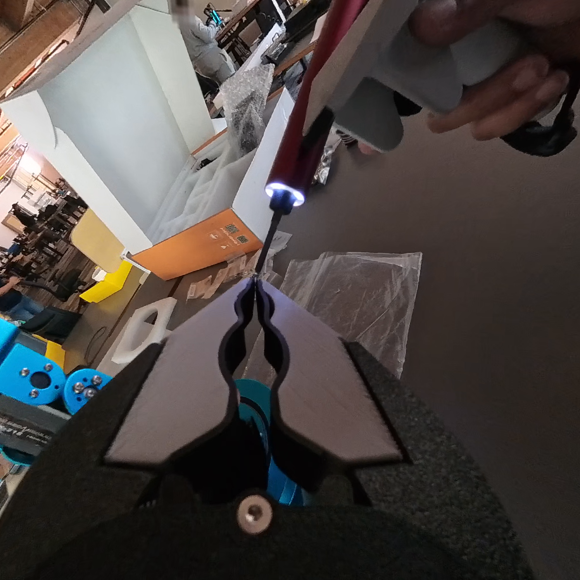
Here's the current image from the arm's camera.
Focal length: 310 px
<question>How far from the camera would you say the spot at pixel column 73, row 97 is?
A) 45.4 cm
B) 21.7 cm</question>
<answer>A</answer>
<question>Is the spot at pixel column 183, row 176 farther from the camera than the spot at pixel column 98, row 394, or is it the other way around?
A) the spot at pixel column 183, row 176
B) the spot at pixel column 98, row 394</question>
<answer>A</answer>
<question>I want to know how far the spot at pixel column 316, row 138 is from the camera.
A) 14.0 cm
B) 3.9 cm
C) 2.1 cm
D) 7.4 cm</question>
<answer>A</answer>
